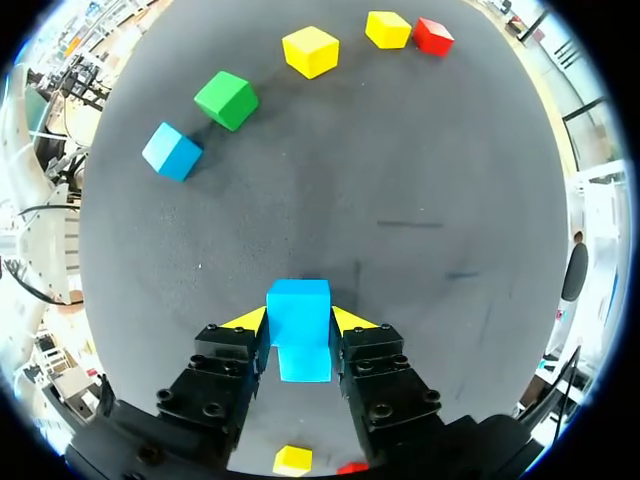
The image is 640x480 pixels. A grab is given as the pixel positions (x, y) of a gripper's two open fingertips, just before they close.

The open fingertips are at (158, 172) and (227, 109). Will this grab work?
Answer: No

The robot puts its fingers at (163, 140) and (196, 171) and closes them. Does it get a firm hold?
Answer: Yes

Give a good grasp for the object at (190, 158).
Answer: [[159, 188], [196, 120]]

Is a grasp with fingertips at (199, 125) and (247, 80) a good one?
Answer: Yes

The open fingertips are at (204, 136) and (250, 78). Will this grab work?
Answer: Yes

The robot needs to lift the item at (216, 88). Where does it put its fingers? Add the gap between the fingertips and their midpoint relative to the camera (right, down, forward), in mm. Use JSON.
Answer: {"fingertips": [[201, 124], [265, 94]], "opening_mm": 53, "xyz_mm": [-55, -92, 130]}

